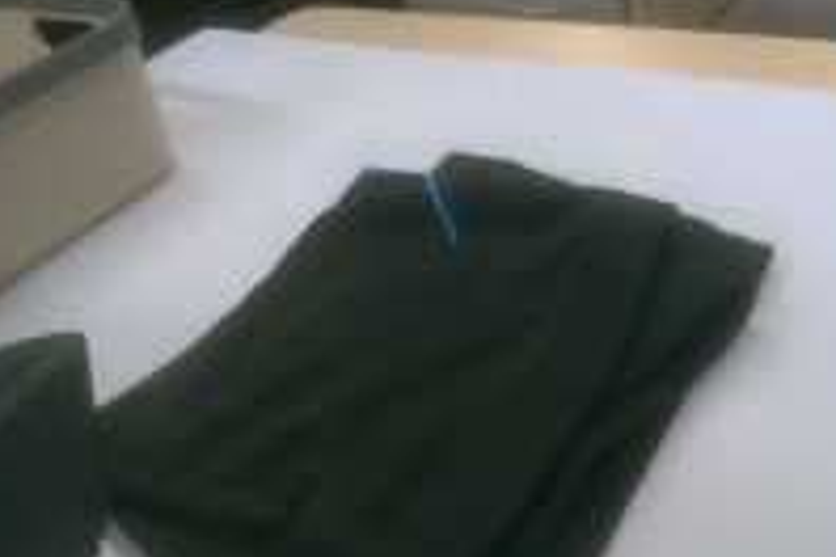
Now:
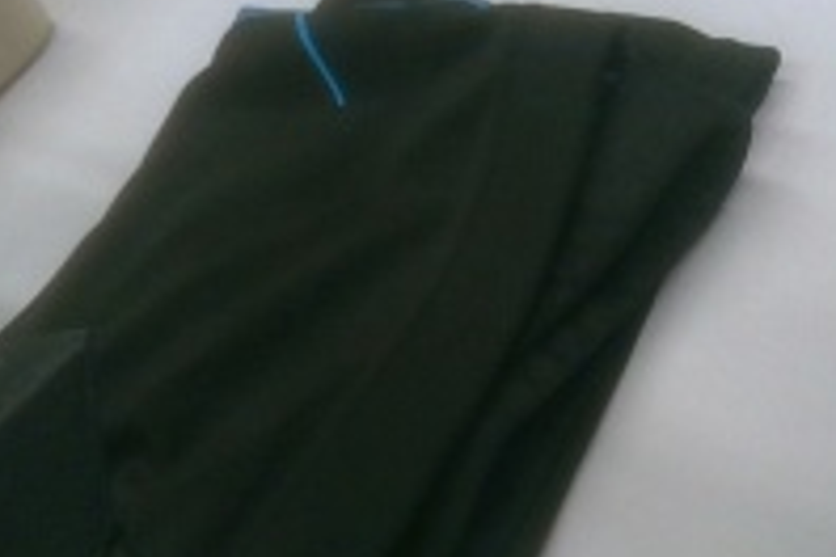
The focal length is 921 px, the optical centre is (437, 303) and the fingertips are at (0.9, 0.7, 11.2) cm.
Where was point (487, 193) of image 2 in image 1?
[576, 307]
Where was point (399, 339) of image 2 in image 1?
[515, 389]
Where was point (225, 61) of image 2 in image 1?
[353, 202]
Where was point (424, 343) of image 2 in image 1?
[534, 393]
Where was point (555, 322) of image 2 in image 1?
[622, 395]
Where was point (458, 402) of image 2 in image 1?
[560, 432]
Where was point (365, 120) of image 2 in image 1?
[473, 253]
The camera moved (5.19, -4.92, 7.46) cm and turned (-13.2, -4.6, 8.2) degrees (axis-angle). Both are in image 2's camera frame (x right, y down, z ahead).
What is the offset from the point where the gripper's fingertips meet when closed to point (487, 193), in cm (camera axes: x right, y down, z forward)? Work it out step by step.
Match in image 1: (576, 307)
Lens distortion: small
Corrected for the turn = (576, 307) rotated by (13.2, 4.6, -8.2) degrees = (641, 64)
Disparity in x = 641 - 487 = 154 px
Pixels from centre = 641 - 437 = 204 px
Depth = (focal length * move right - pixels from centre * move ahead) / disparity = (921 * 5.19 - 204 * 7.46) / 154 = (4779.99 - 1521.84) / 154 = 3258.15 / 154 = 21.2 cm
Right of the camera = (x - centre x) * depth / focal length = (487 - 437) * 21.2 / 921 = 1.2 cm
Down from the camera = (y - centre y) * depth / focal length = (193 - 303) * 21.2 / 921 = -2.5 cm
Offset = (right, down, depth) - fingertips = (1.2, -2.5, 21.2) - (0.9, 0.7, 11.2) = (0.3, -3.2, 10.0) cm
Is that point where the fingertips would close? no
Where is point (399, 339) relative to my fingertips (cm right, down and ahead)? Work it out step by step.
Match in image 1: (515, 389)
Lens distortion: small
Corrected for the turn = (515, 389) rotated by (13.2, 4.6, -8.2) degrees = (587, 158)
Disparity in x = 587 - 399 = 188 px
Pixels from centre = 587 - 437 = 150 px
Depth = (focal length * move right - pixels from centre * move ahead) / disparity = (921 * 5.19 - 150 * 7.46) / 188 = (4779.99 - 1119) / 188 = 3660.99 / 188 = 19.5 cm
Right of the camera = (x - centre x) * depth / focal length = (399 - 437) * 19.5 / 921 = -0.8 cm
Down from the camera = (y - centre y) * depth / focal length = (339 - 303) * 19.5 / 921 = 0.8 cm
Offset = (right, down, depth) - fingertips = (-0.8, 0.8, 19.5) - (0.9, 0.7, 11.2) = (-1.7, 0.1, 8.3) cm
Is that point where the fingertips would close? no
